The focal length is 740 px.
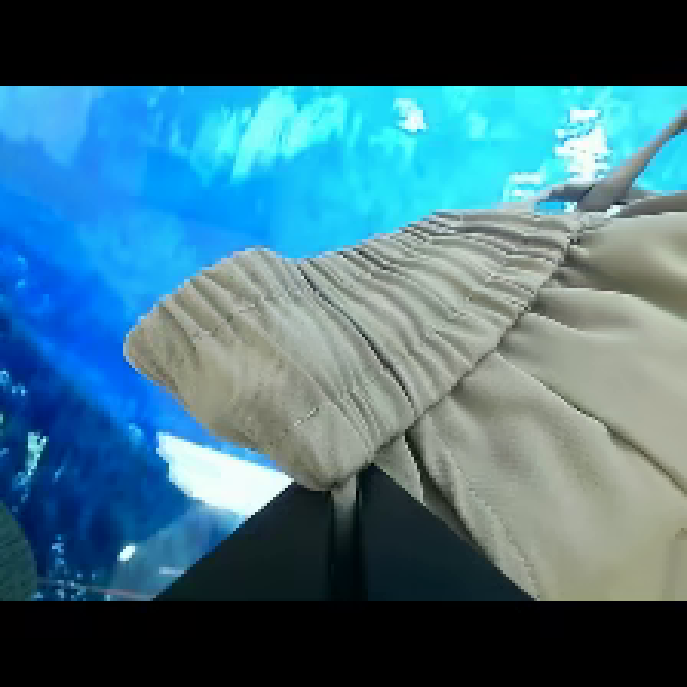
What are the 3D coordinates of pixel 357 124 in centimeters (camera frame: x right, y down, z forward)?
(1.6, -9.9, 31.4)

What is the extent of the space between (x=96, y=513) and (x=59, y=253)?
0.438 feet

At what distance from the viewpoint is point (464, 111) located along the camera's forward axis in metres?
0.301

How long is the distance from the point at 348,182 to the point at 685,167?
0.134 m

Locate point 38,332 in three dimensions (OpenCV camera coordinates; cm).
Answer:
(-14.2, -1.2, 37.2)

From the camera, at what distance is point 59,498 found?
383mm

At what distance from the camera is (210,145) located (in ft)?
1.093

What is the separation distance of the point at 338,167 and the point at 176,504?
180 mm

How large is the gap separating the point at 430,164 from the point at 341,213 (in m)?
0.043

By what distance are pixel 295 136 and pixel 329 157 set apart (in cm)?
1.8

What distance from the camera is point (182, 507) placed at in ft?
1.191

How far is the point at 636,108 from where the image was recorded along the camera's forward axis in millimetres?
285

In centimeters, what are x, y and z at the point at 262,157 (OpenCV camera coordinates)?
(-2.6, -8.8, 32.7)

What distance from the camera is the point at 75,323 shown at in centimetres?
36.5

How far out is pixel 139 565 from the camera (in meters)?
0.375

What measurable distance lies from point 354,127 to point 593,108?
0.315 ft

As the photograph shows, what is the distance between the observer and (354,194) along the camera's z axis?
317 millimetres

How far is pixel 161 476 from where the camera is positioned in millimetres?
364
